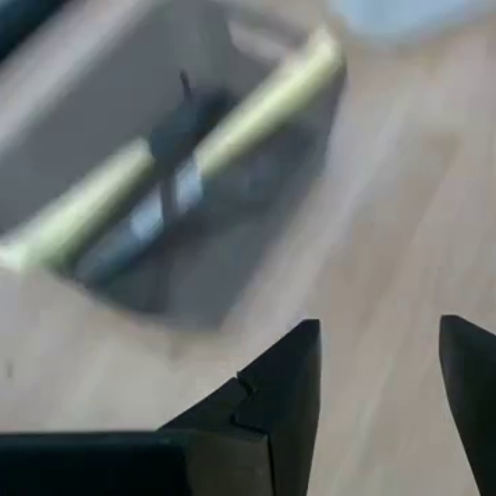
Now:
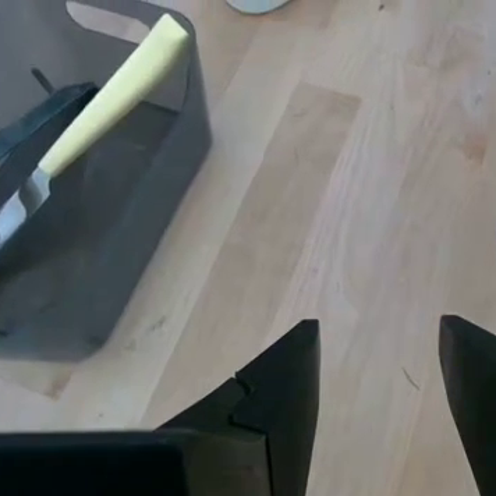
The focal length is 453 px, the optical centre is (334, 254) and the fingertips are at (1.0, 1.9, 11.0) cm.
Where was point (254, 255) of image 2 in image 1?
[353, 271]
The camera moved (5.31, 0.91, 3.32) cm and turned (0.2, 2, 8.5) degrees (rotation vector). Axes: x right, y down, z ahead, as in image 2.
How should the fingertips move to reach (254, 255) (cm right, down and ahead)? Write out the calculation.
Same point in image 1: (353, 271)
Lens distortion: small
With the camera's turn undone = (353, 271) rotated by (-0.2, -2, -8.5) degrees = (340, 271)
Parallax in x = 340 - 254 = 86 px
Pixels from centre = 340 - 334 = 6 px
Depth = (focal length * move right - pixels from centre * move ahead) / parallax = (453 * 5.31 - 6 * 3.32) / 86 = (2405.43 - 19.92) / 86 = 2385.51 / 86 = 27.7 cm
Right of the camera = (x - centre x) * depth / focal length = (254 - 334) * 27.7 / 453 = -4.9 cm
Down from the camera = (y - centre y) * depth / focal length = (255 - 254) * 27.7 / 453 = 0.1 cm
From the fingertips = (right, down, depth) - fingertips = (-4.9, 0.1, 27.7) - (1.0, 1.9, 11.0) = (-5.9, -1.8, 16.7) cm
Is that point where the fingertips would close? no
